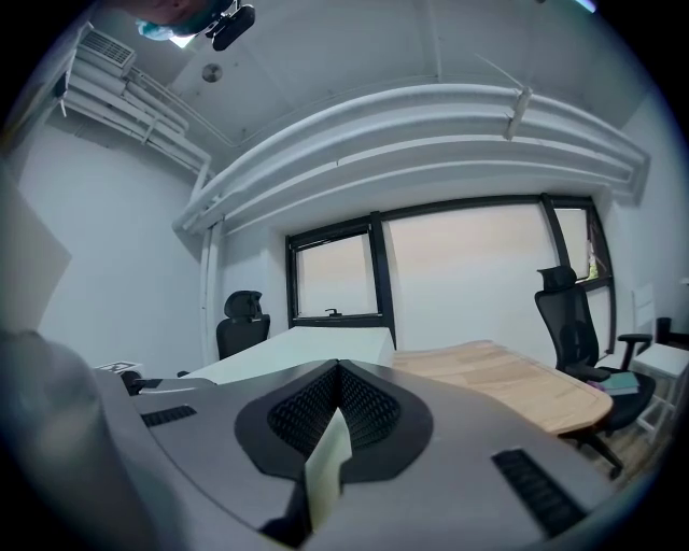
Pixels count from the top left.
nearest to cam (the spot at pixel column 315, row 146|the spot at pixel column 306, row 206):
the spot at pixel column 315, row 146
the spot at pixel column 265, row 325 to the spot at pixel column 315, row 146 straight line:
1250 mm
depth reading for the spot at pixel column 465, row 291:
1022 mm
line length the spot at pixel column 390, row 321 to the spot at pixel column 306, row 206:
1100 mm
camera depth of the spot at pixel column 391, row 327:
1111 mm
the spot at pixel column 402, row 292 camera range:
1183 mm
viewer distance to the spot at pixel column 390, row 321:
1119 mm
